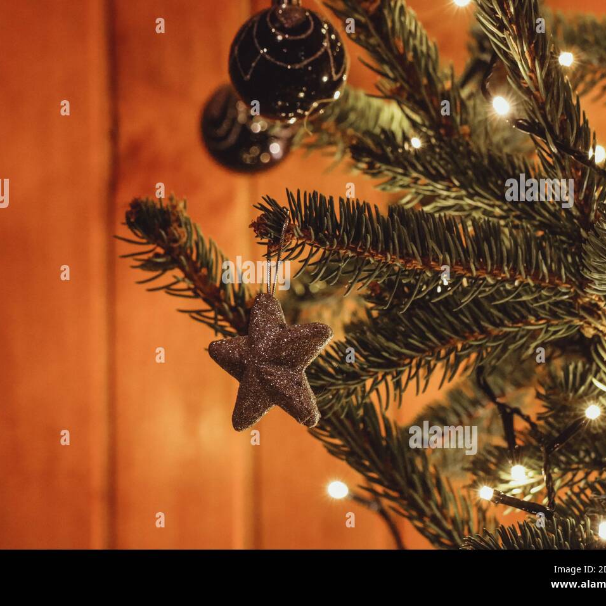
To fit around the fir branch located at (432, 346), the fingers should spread 1.3 inches.
